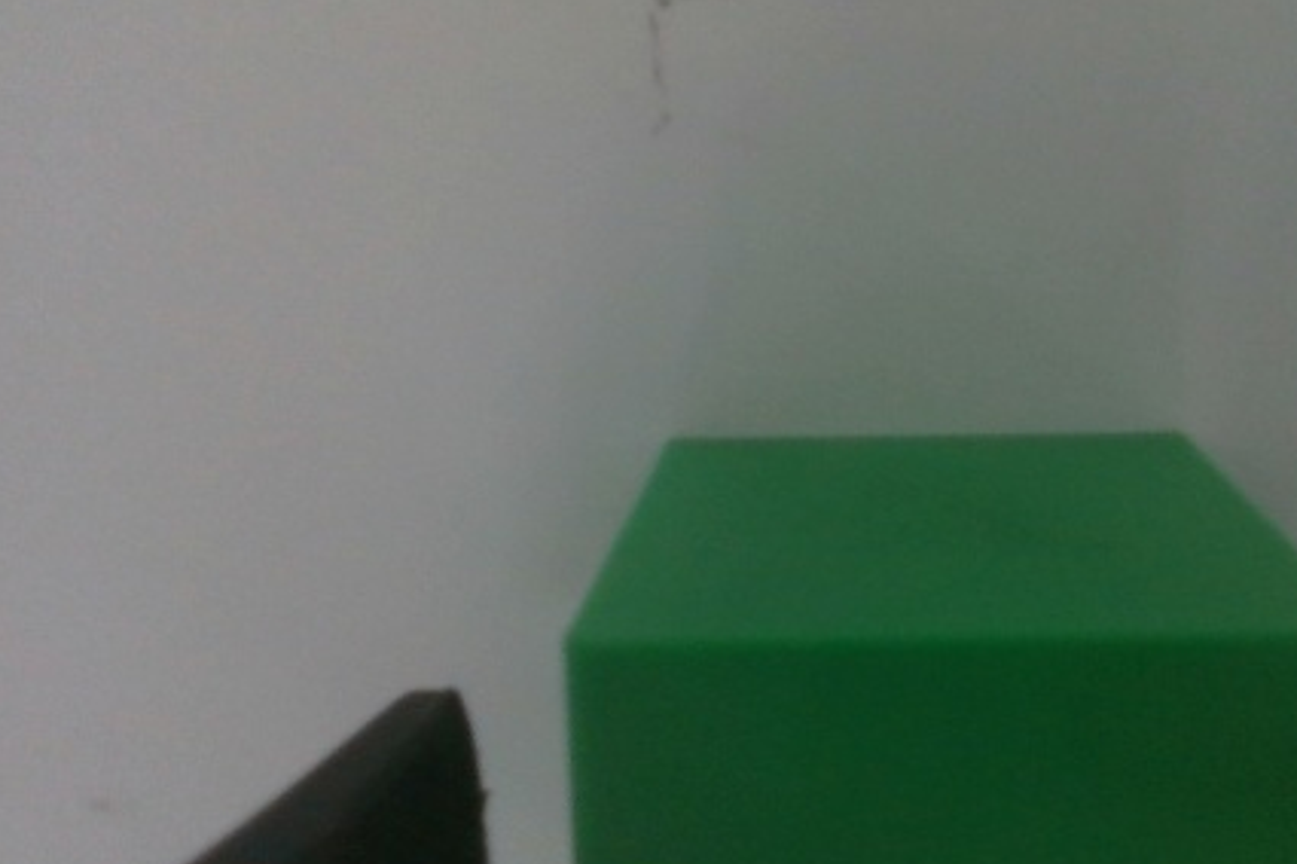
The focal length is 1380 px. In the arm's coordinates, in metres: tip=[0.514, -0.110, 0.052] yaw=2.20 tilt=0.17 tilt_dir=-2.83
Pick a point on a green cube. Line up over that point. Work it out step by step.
Green cube: pixel (965, 694)
Spot straight below the gripper: (899, 793)
Offset right in the image ~ 0.003 m
Offset up in the image ~ 0.016 m
Image right, in the arm's axes = (cos(yaw), sin(yaw)) = (cos(2.20), sin(2.20)) = (-0.589, 0.808)
Image up, in the arm's axes = (-sin(yaw), cos(yaw)) = (-0.808, -0.589)
Move = offset right * image right + offset up * image up = 0.003 * (-0.589, 0.808) + 0.016 * (-0.808, -0.589) = (-0.015, -0.007) m
Goal = tip + move = (0.514, -0.110) + (-0.015, -0.007) = (0.499, -0.117) m
Length of the move = sqrt((-0.015)**2 + (-0.007)**2) = 0.017 m
Lined up to begin with (within 0.02 m)? 0.017 < 0.02, so yes
